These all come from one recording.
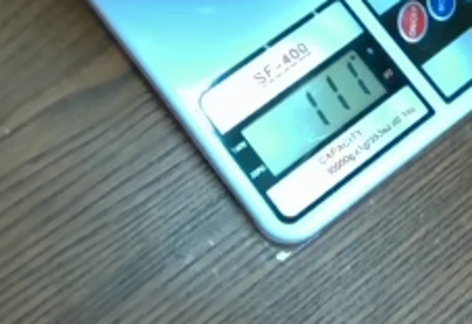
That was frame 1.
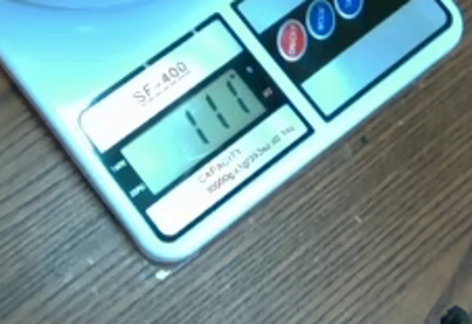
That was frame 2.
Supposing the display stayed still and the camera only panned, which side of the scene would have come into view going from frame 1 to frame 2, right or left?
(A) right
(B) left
(A) right
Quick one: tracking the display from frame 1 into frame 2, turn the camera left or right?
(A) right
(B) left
(B) left
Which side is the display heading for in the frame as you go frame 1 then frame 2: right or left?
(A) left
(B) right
(A) left
